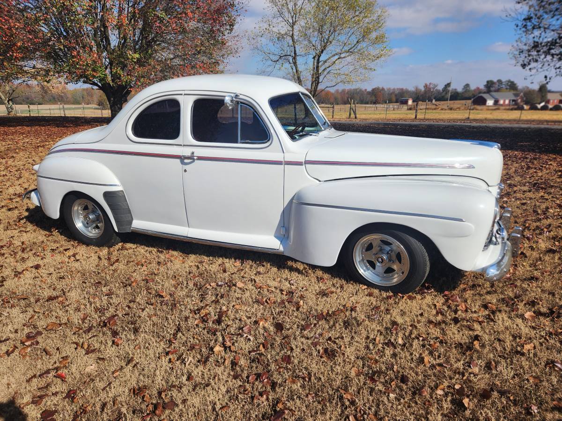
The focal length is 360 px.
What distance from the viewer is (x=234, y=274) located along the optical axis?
4.34 meters

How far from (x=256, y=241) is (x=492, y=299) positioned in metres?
2.54

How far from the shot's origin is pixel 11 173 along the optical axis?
919 cm

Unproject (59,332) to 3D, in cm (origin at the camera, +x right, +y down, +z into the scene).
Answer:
(-208, 114, 340)

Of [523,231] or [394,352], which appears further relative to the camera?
[523,231]

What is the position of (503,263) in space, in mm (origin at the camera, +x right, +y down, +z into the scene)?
(2126, 504, 3471)

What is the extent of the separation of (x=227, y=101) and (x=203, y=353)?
100 inches

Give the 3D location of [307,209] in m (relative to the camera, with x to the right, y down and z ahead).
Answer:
(0.27, -0.01, 3.71)

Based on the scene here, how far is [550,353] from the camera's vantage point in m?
2.99

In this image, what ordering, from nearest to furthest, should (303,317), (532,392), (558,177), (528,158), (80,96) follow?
1. (532,392)
2. (303,317)
3. (558,177)
4. (528,158)
5. (80,96)

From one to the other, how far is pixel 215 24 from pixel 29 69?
8.55 m

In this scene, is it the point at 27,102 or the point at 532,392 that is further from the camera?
the point at 27,102

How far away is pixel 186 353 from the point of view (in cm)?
312

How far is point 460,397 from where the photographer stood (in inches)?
104

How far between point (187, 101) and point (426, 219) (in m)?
2.84

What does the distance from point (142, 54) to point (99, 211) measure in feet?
42.6

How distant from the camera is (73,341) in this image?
328cm

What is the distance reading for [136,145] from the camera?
437 centimetres

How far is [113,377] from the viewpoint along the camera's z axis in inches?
113

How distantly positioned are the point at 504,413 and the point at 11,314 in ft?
14.5

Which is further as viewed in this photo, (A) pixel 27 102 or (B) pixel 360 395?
(A) pixel 27 102

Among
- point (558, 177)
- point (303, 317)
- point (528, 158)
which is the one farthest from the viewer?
point (528, 158)

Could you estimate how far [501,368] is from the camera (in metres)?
2.86
